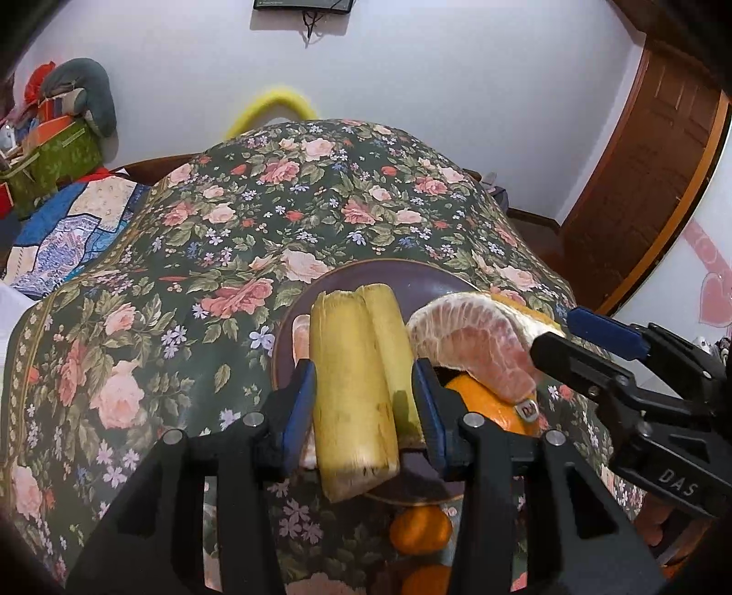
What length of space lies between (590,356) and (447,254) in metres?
0.24

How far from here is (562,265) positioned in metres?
1.62

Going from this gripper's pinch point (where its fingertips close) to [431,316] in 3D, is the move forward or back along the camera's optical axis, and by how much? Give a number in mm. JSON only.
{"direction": "forward", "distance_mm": 50}

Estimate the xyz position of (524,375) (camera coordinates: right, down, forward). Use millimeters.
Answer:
(76, 39, 117)

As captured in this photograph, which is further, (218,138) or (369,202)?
(218,138)

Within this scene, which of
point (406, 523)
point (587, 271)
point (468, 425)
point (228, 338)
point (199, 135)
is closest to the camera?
point (468, 425)

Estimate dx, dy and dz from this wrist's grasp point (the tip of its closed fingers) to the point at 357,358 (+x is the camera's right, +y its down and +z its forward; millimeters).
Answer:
(-4, -5, 1)

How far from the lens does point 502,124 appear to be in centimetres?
125.4

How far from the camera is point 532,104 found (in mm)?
1138

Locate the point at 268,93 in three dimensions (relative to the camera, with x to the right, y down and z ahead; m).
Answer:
(-0.438, -0.899, 0.960)

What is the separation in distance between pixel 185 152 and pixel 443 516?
5.123 ft

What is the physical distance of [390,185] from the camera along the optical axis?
1.410 ft

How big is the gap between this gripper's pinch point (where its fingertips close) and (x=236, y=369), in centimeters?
8.9

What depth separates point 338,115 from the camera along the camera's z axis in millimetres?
1128

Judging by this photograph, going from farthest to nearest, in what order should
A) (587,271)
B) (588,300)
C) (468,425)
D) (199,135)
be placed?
(587,271) > (588,300) > (199,135) > (468,425)

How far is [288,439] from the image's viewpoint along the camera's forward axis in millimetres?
73

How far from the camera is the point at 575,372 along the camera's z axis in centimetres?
8.8

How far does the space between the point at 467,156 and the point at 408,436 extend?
1652mm

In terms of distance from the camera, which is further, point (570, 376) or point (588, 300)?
point (588, 300)

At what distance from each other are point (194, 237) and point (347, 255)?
0.19 meters

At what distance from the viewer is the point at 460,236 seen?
0.34 metres

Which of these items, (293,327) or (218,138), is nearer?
(293,327)

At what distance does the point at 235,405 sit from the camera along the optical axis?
14.6cm

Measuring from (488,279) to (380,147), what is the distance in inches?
12.89

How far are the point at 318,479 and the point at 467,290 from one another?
0.19 meters

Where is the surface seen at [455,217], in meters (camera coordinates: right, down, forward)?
(0.124, -0.108, 0.369)

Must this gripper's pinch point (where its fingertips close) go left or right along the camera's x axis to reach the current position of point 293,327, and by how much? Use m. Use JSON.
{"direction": "left", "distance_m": 0.050}
